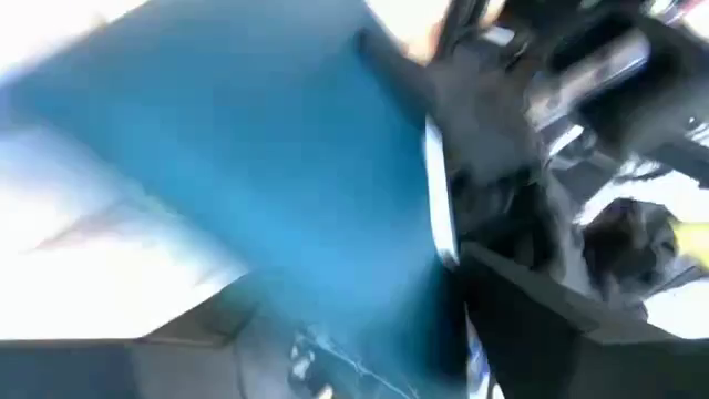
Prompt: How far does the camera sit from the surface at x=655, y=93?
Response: 14.5 cm

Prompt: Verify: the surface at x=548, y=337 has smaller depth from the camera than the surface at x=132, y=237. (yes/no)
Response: yes

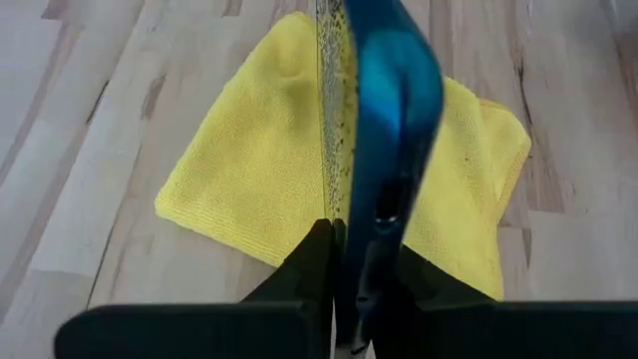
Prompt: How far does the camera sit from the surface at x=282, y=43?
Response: 23.5 cm

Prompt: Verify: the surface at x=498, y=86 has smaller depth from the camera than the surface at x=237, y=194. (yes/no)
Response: no

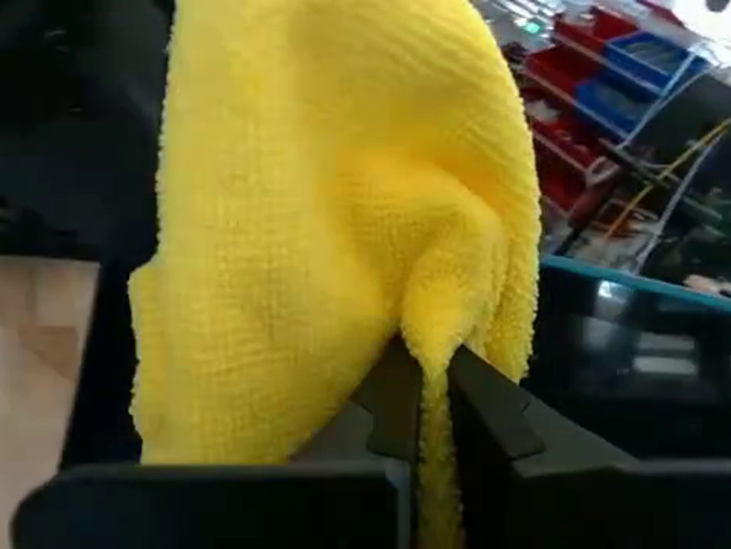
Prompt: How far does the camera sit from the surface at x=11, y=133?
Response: 11.7 cm

